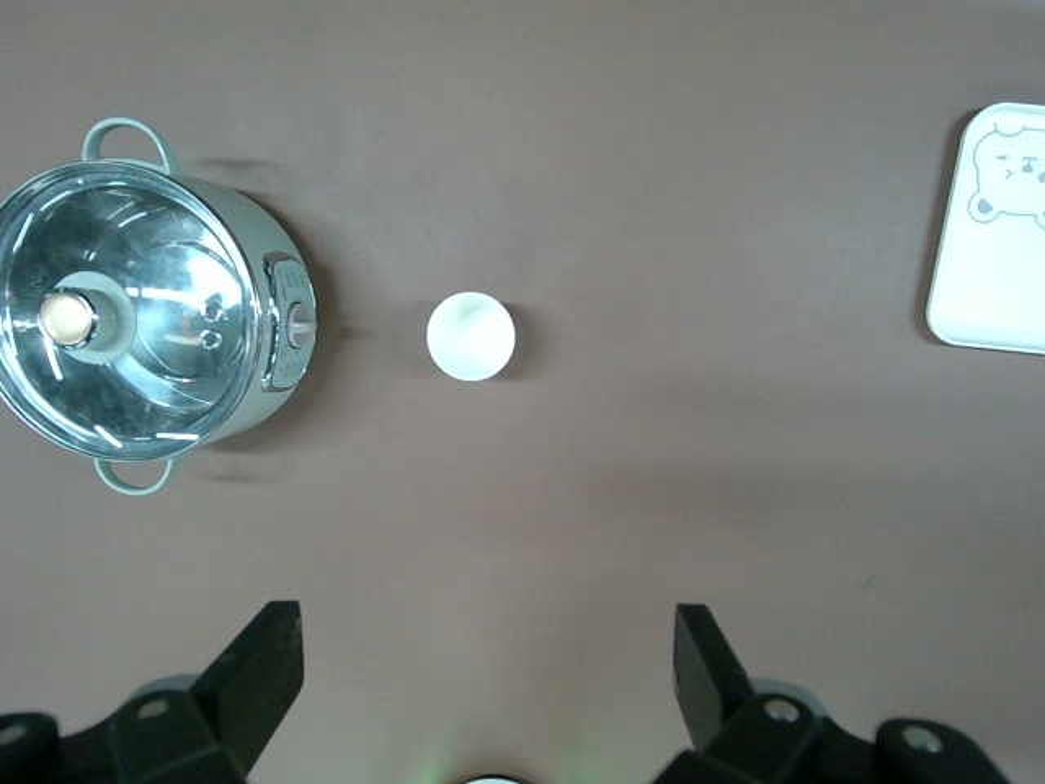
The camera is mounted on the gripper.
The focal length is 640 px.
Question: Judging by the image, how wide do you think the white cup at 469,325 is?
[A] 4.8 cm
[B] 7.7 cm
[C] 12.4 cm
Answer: [B]

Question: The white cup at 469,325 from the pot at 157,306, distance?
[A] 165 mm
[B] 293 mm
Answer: [B]

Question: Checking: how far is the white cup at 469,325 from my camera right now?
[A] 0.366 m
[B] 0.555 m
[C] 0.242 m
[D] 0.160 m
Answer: [B]

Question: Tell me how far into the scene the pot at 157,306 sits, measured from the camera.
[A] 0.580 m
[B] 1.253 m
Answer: [A]

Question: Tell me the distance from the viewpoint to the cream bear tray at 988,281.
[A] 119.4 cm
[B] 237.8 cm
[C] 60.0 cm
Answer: [C]

